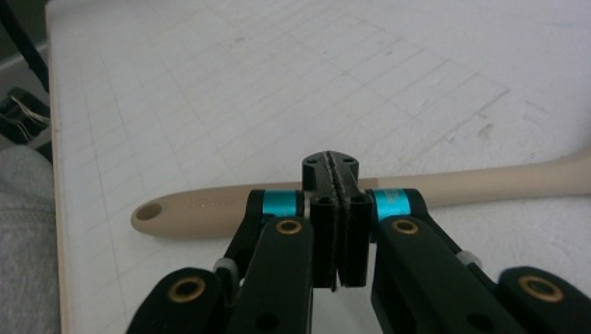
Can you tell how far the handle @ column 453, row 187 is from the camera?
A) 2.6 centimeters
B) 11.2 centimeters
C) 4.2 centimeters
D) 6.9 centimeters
B)

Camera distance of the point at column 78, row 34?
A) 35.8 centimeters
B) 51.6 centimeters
A)

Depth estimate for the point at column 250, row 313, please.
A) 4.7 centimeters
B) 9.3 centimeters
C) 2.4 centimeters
A)

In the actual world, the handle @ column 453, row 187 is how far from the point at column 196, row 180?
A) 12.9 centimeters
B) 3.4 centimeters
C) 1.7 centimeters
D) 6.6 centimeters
A)

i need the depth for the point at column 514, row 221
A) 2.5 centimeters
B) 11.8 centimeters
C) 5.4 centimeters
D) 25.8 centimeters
B)

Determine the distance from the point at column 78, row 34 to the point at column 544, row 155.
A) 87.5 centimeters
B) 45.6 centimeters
B)

